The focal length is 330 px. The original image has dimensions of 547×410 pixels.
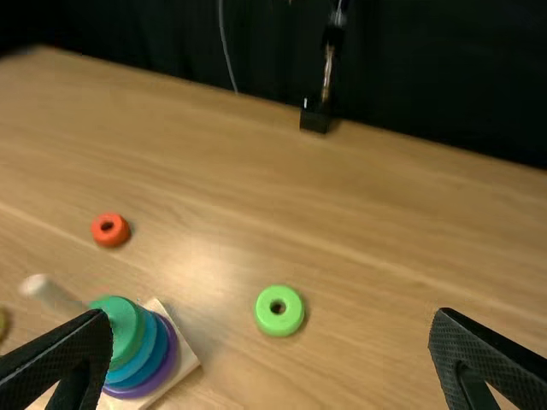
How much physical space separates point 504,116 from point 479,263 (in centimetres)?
28.6

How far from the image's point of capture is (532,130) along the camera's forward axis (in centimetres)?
52.0

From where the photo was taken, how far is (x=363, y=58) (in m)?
0.567

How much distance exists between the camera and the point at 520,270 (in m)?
0.379

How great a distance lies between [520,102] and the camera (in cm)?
50.1

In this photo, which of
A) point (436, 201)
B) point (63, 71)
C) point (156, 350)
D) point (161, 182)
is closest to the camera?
point (156, 350)

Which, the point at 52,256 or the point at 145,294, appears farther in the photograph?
the point at 52,256

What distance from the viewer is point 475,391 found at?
0.079m

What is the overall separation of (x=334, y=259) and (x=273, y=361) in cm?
13.5

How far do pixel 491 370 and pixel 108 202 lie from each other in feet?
1.554

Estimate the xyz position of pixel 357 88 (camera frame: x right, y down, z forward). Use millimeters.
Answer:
(165, -218, 610)

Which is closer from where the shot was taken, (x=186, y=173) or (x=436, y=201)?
(x=436, y=201)

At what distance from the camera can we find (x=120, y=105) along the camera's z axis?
590mm

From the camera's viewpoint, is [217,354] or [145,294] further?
[145,294]

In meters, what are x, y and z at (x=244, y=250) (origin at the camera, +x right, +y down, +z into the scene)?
(-0.029, 0.054, 0.407)

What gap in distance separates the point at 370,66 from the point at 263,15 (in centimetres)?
21.3

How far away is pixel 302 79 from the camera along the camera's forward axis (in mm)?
648

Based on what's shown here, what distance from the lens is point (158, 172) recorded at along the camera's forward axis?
1.601 feet

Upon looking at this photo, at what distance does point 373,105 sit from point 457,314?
0.597 m

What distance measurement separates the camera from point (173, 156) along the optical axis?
19.96 inches

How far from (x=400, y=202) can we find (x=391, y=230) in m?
0.049

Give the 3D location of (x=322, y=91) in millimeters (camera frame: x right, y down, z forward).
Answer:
(87, -183, 526)

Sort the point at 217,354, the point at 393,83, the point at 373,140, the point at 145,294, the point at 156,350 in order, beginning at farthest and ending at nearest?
the point at 393,83 → the point at 373,140 → the point at 145,294 → the point at 217,354 → the point at 156,350
